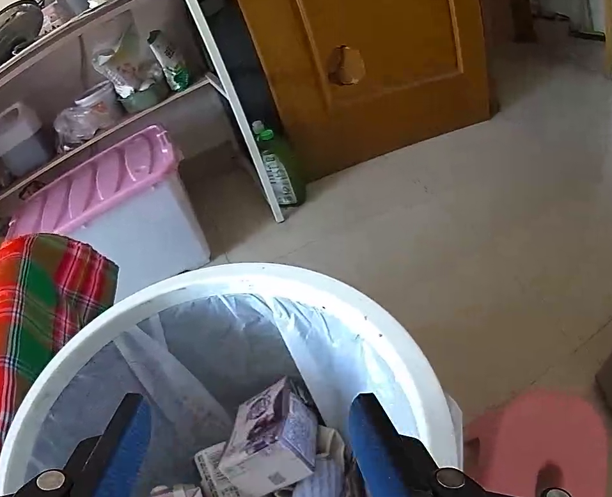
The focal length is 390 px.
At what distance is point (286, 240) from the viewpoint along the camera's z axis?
1.044m

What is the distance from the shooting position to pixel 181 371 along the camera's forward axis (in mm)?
256

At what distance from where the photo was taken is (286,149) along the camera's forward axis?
3.464 ft

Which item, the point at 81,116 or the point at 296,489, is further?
the point at 81,116

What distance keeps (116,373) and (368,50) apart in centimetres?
108.3

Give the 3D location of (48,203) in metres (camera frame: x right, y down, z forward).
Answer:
(-0.690, -0.148, 0.909)

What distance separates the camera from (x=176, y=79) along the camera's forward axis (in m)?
1.028

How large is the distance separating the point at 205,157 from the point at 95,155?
0.395m

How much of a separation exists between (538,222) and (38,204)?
1.373 metres

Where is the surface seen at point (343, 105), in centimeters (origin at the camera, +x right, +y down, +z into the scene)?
(12.0, -42.1, 110.8)

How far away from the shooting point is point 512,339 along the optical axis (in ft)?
2.297

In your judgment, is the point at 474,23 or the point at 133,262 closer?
the point at 133,262

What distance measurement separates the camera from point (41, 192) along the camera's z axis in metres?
0.993

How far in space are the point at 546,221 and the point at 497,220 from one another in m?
0.144

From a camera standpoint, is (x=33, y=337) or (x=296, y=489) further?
(x=33, y=337)

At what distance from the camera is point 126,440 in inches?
3.28

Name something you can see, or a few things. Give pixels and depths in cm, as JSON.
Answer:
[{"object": "purple drink carton", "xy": [275, 439], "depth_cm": 21.0}, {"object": "pink stool", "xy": [537, 442], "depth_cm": 38.8}, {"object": "white bin", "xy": [249, 273], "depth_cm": 22.7}]

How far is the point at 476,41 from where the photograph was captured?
110.4cm
